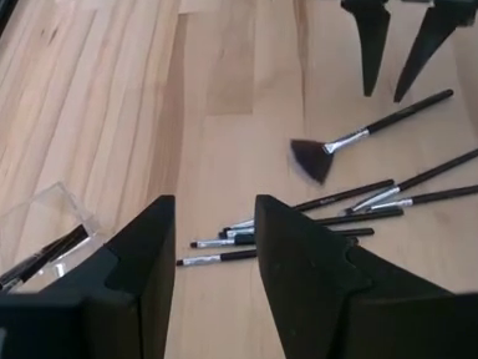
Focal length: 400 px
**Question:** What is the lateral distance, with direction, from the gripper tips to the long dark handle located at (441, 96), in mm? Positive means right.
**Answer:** 216

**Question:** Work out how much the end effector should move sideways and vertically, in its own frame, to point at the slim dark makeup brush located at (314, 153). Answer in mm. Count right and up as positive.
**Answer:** (106, -71)

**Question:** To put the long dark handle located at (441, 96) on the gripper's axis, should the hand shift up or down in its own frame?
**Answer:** down

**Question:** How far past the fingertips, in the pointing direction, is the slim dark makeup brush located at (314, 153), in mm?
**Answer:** 231

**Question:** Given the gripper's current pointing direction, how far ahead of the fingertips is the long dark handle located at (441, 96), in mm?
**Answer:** 246

